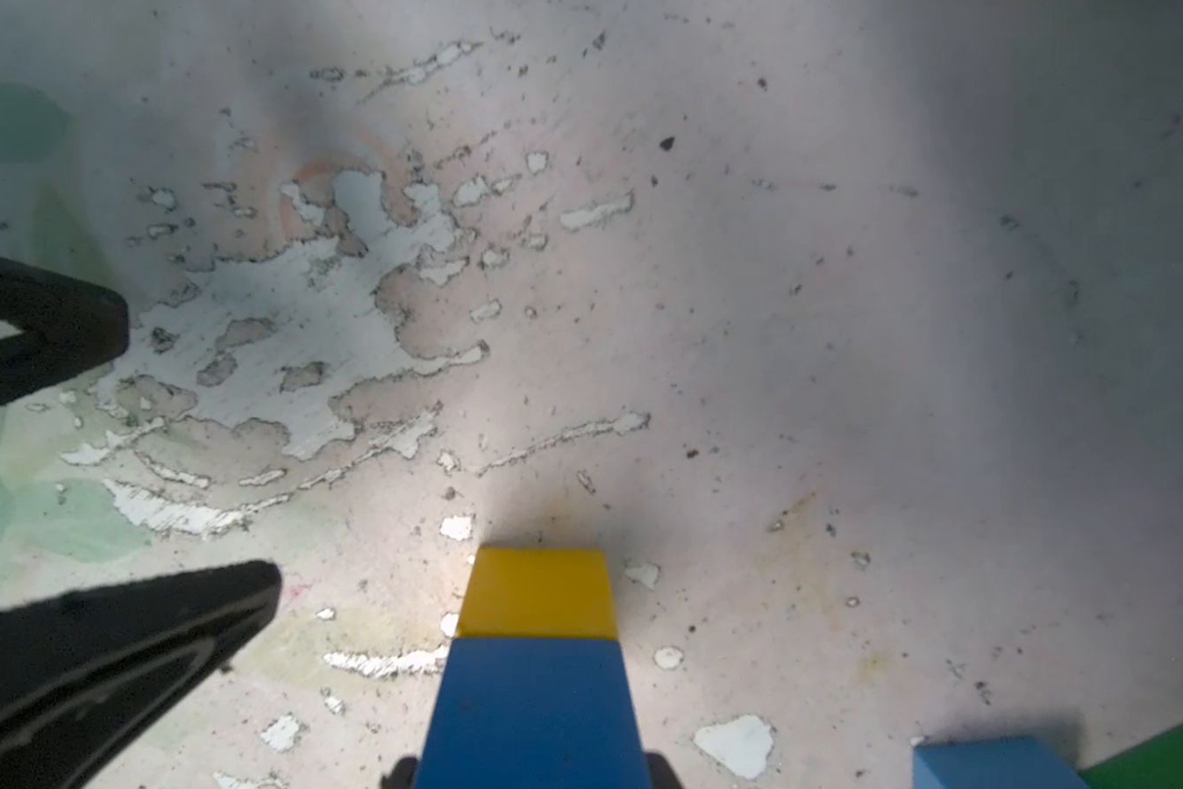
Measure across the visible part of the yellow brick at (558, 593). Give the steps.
Physical span ≈ 3.1 cm
Endpoints: (465, 592), (611, 594)
Span in the image = sqrt((611 - 465)^2 + (594 - 592)^2) = 146 px
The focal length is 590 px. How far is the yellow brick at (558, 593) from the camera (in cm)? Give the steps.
Distance from the camera = focal length * physical span / span in the image = 590 * 3.1 / 146 = 12.5 cm
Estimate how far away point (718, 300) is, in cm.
13.6
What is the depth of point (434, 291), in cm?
13.8
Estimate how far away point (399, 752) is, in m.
0.166
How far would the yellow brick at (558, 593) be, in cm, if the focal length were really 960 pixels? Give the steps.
Distance from the camera = focal length * physical span / span in the image = 960 * 3.1 / 146 = 20.4 cm
